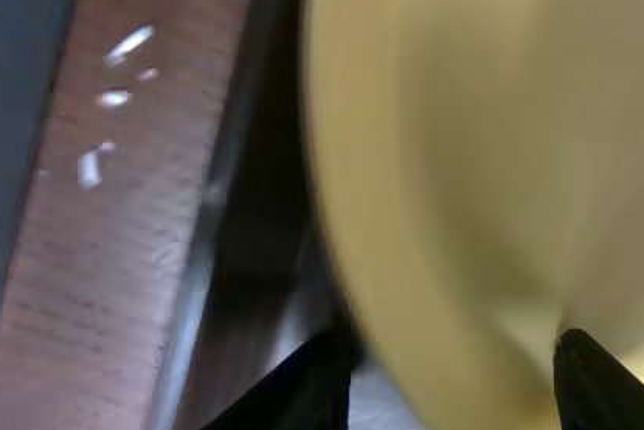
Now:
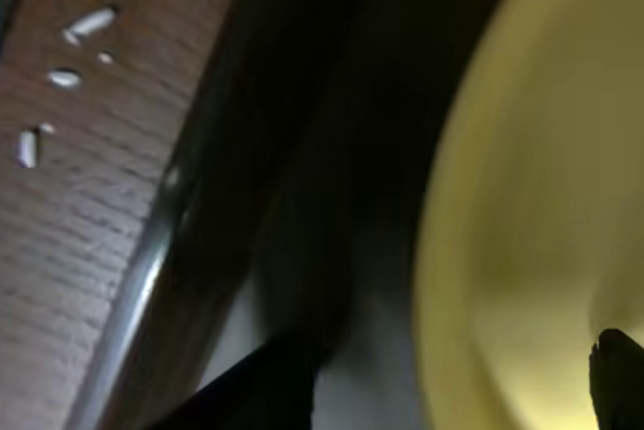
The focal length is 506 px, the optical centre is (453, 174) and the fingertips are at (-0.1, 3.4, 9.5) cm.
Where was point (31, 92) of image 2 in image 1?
[89, 113]
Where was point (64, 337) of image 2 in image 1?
[138, 343]
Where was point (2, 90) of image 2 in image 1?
[63, 116]
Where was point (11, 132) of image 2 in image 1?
[76, 154]
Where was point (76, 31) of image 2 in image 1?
[122, 50]
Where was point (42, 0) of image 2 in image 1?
[88, 25]
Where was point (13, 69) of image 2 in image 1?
[70, 95]
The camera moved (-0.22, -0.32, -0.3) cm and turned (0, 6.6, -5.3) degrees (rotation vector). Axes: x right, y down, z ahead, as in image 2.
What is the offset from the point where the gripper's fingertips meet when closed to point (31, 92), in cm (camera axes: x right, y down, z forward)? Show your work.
Match in image 1: (89, 113)
Lens distortion: small
Without the rotation = (89, 113) rotated by (0, -6.6, 5.3) degrees = (0, 68)
Shift in x = 0 − 31 = -31 px
Pixels from centre = 0 − 453 = -453 px
Depth = (focal length × move right − pixels from centre × move ahead) / shift = (506 × (-0.22) − (-453) × (-0.3)) / (-31) = (-111.32 − 135.9) / (-31) = -247.22 / (-31) = 8.0 cm
Right of the camera ≈ -6.8 cm
Down from the camera ≈ -1.3 cm
Offset = (right, down, depth) − fingertips = (-6.8, -1.3, 8.0) − (-0.1, 3.4, 9.5) = (-6.7, -4.7, -1.5) cm
Between the fingers? no
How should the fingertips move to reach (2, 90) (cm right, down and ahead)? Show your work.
Match in image 1: (63, 116)
Lens distortion: small
Without the rotation = (63, 116) rotated by (0, -6.6, 5.3) degrees = (-31, 68)
Shift in x = -31 − 2 = -33 px
Pixels from centre = -31 − 453 = -484 px
Depth = (focal length × move right − pixels from centre × move ahead) / shift = (506 × (-0.22) − (-484) × (-0.3)) / (-33) = (-111.32 − 145.2) / (-33) = -256.52 / (-33) = 7.8 cm
Right of the camera = (x − centre x) × depth / focal length = (2 − 453) × 7.8 / 506 = -7.0 cm
Down from the camera = (y − centre y) × depth / focal length = (90 − 174) × 7.8 / 506 = -1.3 cm
Offset = (right, down, depth) − fingertips = (-7.0, -1.3, 7.8) − (-0.1, 3.4, 9.5) = (-6.9, -4.7, -1.7) cm
Between the fingers? no
